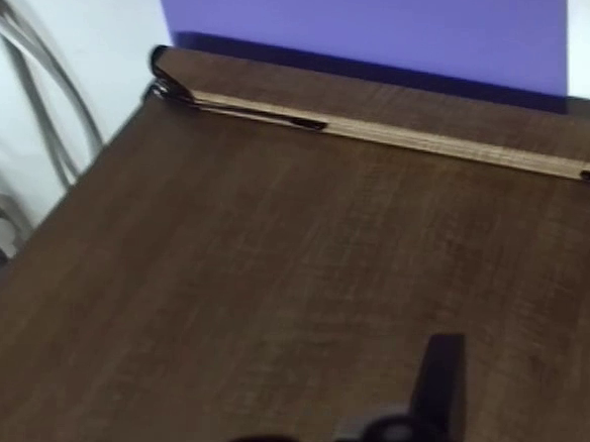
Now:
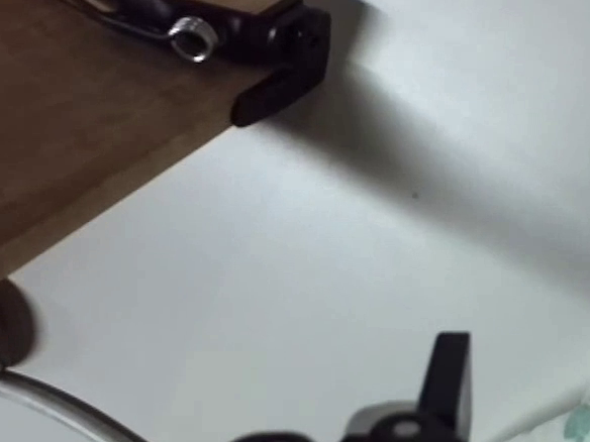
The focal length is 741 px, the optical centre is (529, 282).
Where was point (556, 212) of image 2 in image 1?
out of view
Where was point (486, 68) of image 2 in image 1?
out of view
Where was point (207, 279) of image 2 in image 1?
out of view
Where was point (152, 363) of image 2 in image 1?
out of view
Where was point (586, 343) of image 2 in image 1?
out of view
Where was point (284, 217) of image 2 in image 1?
out of view
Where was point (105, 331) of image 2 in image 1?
out of view
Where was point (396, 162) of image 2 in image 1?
out of view
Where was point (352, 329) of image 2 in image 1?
out of view
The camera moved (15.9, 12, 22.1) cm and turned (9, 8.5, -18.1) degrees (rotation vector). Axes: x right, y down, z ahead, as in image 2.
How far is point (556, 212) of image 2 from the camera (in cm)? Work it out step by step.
Same point in image 1: out of view, so can't triangulate
Depth by eye ≈ 23.5 cm
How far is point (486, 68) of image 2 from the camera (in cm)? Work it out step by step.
Same point in image 1: out of view, so can't triangulate
Depth by eye ≈ 22.6 cm
